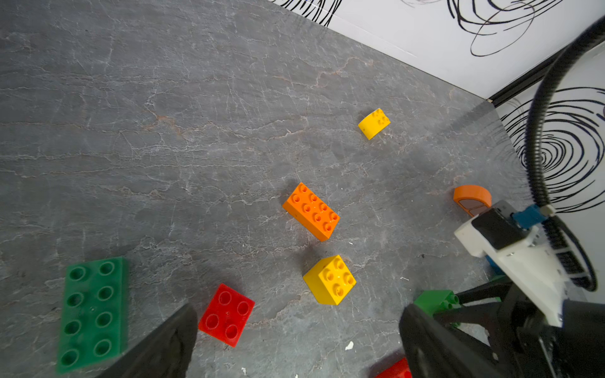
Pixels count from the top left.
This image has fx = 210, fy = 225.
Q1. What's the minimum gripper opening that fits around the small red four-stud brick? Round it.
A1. around 3 centimeters

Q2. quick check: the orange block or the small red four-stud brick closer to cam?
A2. the small red four-stud brick

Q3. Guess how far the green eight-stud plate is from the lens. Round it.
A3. around 14 centimeters

